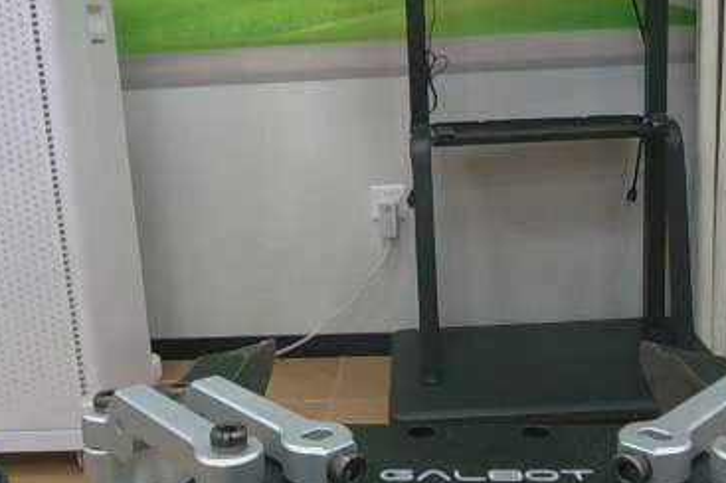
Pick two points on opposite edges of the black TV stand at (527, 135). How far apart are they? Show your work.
Real size ≈ 55.5 cm
Edges: (410, 134), (681, 138)
Apparent size = √((681 - 410)² + (138 - 134)²) = 271 px
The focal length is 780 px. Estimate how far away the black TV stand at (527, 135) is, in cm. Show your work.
Distance = focal length × real size / apparent size = 780 × 55.5 / 271 = 159.7 cm
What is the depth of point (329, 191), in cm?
188.0
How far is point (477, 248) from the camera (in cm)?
189.5
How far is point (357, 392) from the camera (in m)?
1.761
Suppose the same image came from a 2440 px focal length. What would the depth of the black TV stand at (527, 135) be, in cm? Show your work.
Distance = focal length × real size / apparent size = 2440 × 55.5 / 271 = 499.7 cm
